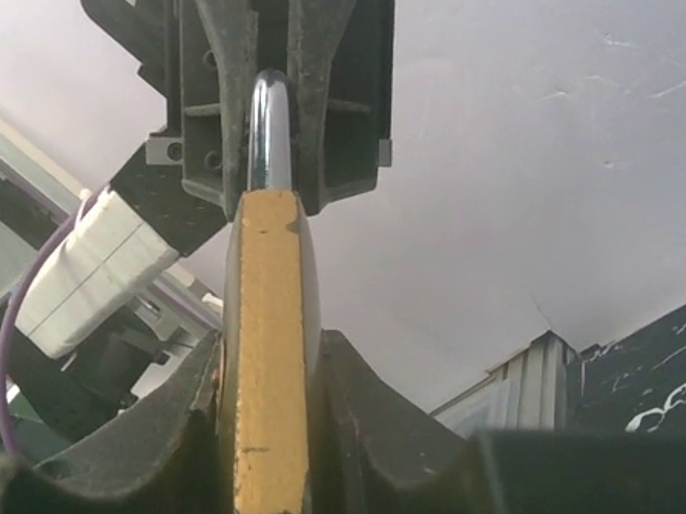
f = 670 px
How far does the spot at (x=79, y=244) lie from the point of view of this shot (cm)? -> 37.9 cm
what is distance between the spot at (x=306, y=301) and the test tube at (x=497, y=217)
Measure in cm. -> I can't see the test tube here.
How much distance separates the camera from the silver shackle (cm)? -> 13.3 cm
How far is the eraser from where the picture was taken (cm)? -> There isn't an eraser in this view.
